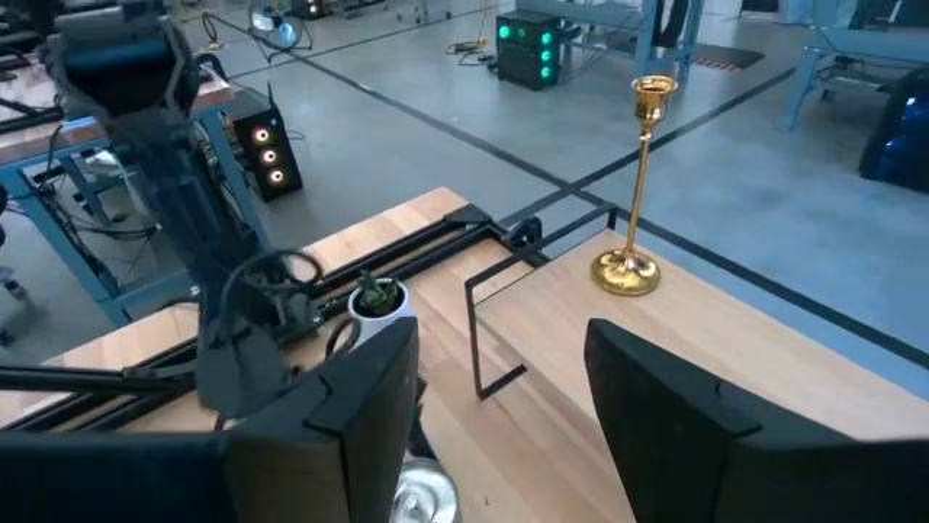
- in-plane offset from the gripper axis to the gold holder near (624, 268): Right: 14.8 cm, down: 11.6 cm.
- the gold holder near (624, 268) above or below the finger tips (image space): Above.
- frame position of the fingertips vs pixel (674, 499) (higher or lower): Higher.
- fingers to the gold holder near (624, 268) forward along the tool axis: 33.4 cm.
